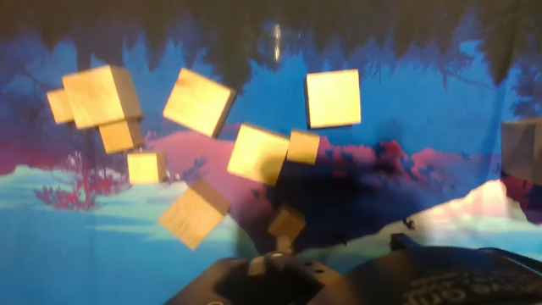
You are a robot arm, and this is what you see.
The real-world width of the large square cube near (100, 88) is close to 63 millimeters.
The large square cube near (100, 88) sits 362 millimeters from the camera.
